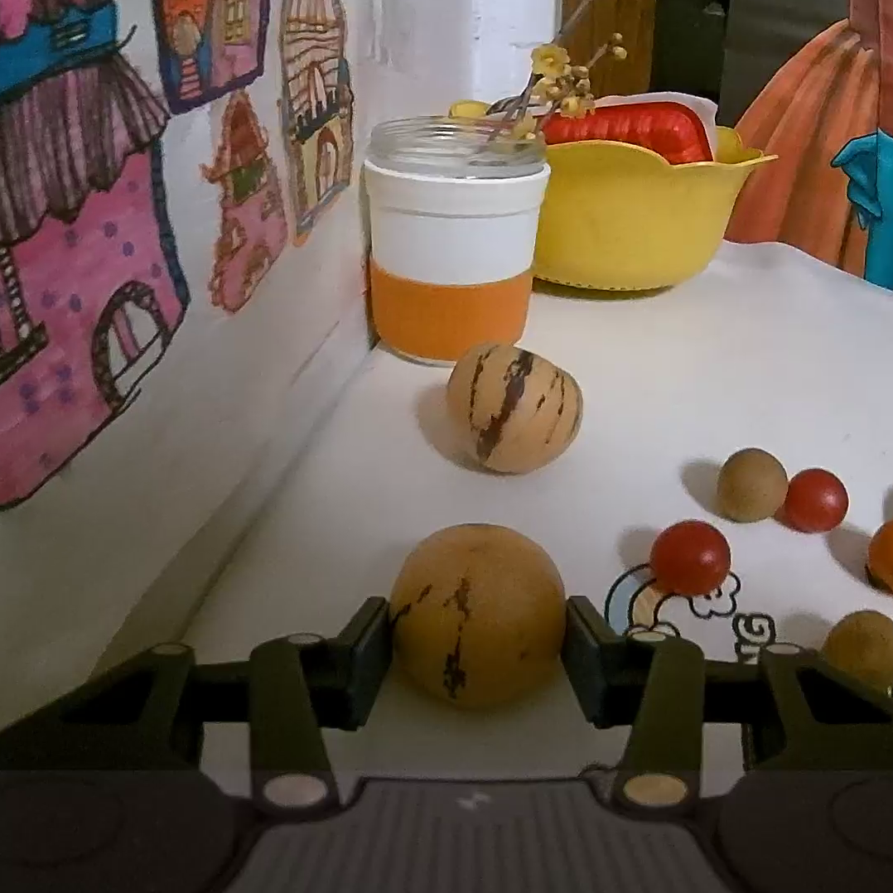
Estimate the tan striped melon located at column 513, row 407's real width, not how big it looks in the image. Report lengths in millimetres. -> Roughly 48 millimetres
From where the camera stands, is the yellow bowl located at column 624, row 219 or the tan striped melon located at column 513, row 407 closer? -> The tan striped melon
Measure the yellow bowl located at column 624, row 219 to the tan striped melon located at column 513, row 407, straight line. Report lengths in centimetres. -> Roughly 16.3 centimetres
